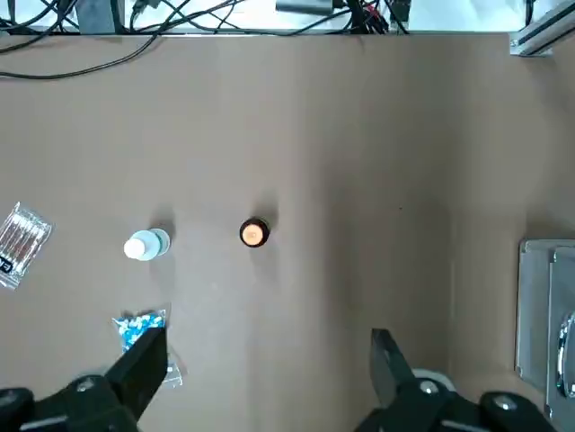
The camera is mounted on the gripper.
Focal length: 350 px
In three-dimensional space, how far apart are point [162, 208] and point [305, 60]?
35.2 cm
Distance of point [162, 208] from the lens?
59.5 cm
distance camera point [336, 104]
60.1 cm
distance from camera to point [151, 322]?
58.7 cm
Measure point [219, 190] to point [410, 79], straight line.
38.3 cm
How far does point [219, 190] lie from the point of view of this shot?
59.7 cm
